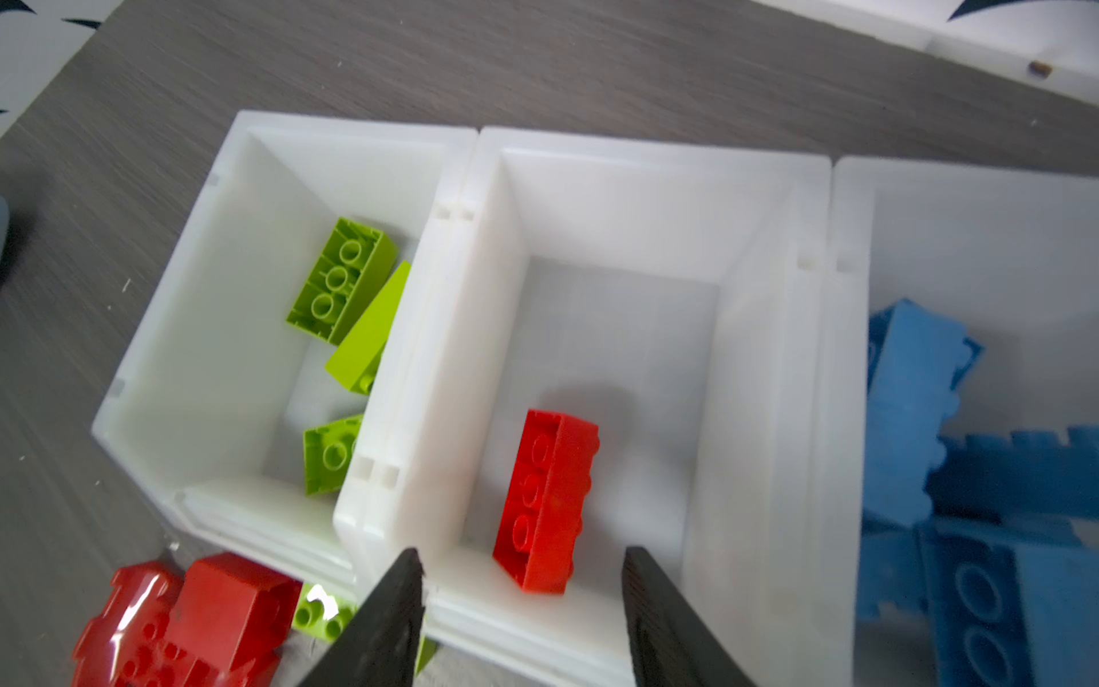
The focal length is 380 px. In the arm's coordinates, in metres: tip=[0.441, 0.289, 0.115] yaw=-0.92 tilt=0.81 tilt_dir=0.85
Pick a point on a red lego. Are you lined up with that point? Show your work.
Red lego: pixel (547, 499)
Spot straight below the gripper: (552, 535)
Offset right in the image ≈ -0.001 m
Offset up in the image ≈ 0.013 m
Image right, in the arm's axes = (cos(yaw), sin(yaw)) = (cos(-0.92), sin(-0.92)) = (0.606, -0.796)
Image up, in the arm's axes = (-sin(yaw), cos(yaw)) = (0.796, 0.606)
Move = offset right × image right + offset up × image up = -0.001 × (0.606, -0.796) + 0.013 × (0.796, 0.606) = (0.010, 0.009) m
Target = tip + move = (0.441, 0.289) + (0.010, 0.009) = (0.451, 0.298) m
Distance to move = √(0.010² + 0.009²) = 0.013 m
Lined up (within 0.02 m)? 0.013 < 0.02, so yes
